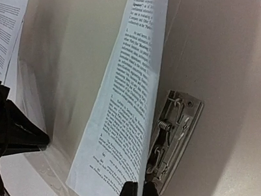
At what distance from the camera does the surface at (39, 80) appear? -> 0.323 m
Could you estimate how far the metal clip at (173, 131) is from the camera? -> 0.203 m
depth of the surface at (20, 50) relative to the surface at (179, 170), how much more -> 0.170 m
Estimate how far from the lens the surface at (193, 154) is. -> 0.191 m
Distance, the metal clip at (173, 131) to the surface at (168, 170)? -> 0.038 m
